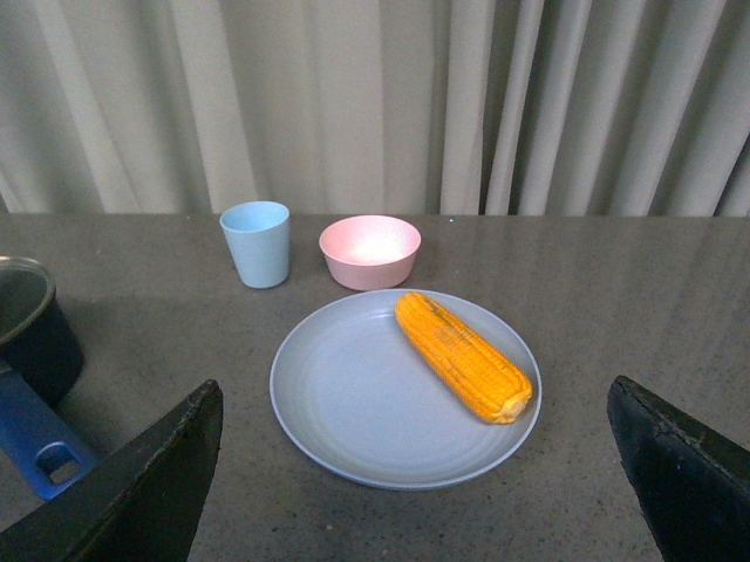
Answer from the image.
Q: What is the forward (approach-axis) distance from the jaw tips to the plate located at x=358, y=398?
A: 22.3 cm
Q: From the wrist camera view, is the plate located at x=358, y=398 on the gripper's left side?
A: Yes
